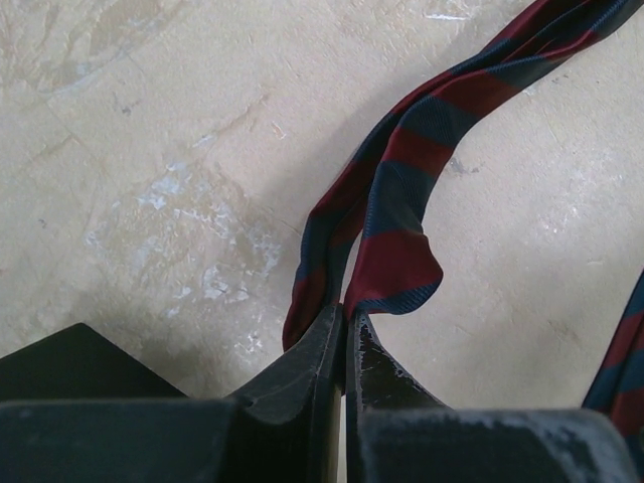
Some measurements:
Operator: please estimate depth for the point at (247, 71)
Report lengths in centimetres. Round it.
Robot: Estimated at 22 centimetres.
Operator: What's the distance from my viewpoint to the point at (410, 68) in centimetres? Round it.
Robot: The point at (410, 68) sits about 22 centimetres away.
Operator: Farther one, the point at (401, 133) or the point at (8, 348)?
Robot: That would be the point at (8, 348).
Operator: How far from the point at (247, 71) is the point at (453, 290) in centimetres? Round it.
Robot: Estimated: 15 centimetres.
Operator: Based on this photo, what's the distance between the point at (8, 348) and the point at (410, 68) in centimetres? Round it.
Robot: About 25 centimetres apart.
